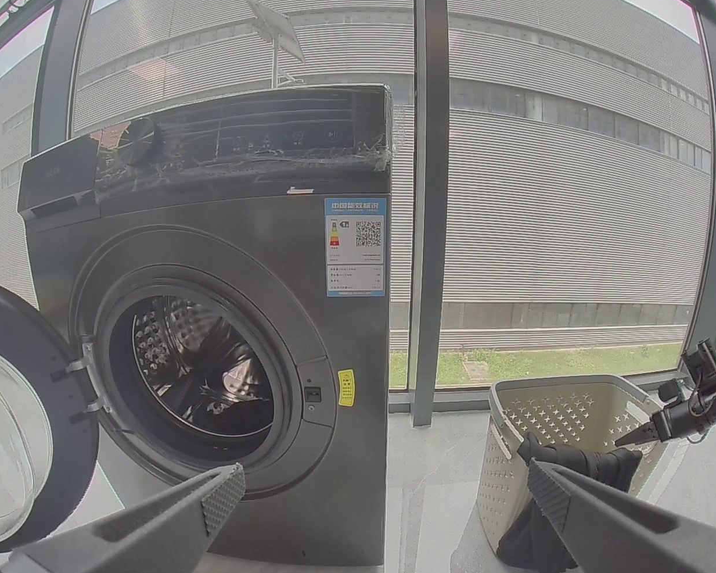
Verify: pixel x=469, y=396 has smaller depth from the camera than pixel x=399, y=482.
no

Verify: pixel x=567, y=432 has smaller depth from the camera than pixel x=233, y=53.
yes

Verify: pixel x=204, y=131 has smaller depth from the camera than pixel x=476, y=491.
yes

How distant is pixel x=469, y=396 from pixel x=204, y=131?
approx. 113.0 cm

I want to know how far pixel x=267, y=104 is from the camera.
approx. 30.5 cm

